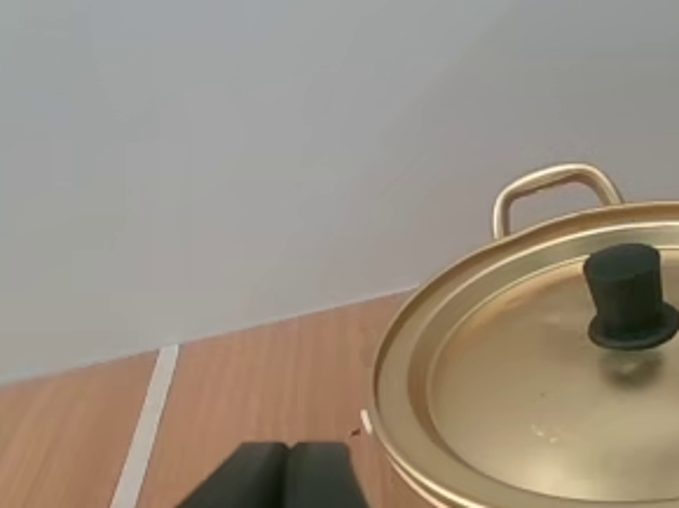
Which has more distance from the camera: pixel (375, 422) or pixel (506, 268)? Pixel (506, 268).
which is deeper pixel (326, 8) or pixel (638, 422) Pixel (326, 8).
Distance of pixel (420, 209) from the lens, in mm? Approximately 478 millimeters.
Does the gap between the lens and pixel (254, 207) exceed 200 millimeters? Reply YES or NO. YES.
In this picture, how far from the camera is pixel (5, 43), in mm? Approximately 437 millimeters.
